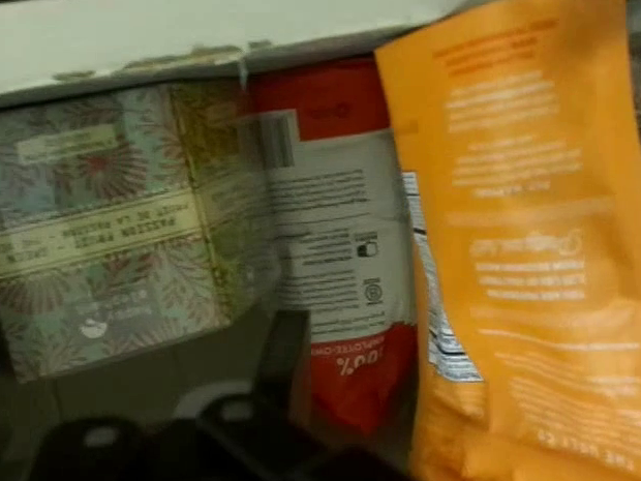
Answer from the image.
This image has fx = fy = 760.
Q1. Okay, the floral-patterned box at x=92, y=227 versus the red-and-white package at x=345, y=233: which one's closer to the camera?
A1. the floral-patterned box

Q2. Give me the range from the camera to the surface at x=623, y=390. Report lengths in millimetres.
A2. approx. 204mm

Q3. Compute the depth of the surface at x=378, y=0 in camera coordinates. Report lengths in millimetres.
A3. approx. 220mm

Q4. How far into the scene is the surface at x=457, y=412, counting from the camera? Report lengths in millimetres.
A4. approx. 282mm

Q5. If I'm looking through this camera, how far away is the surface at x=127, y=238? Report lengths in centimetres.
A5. approx. 27.5cm

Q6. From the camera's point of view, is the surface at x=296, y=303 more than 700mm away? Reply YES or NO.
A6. NO

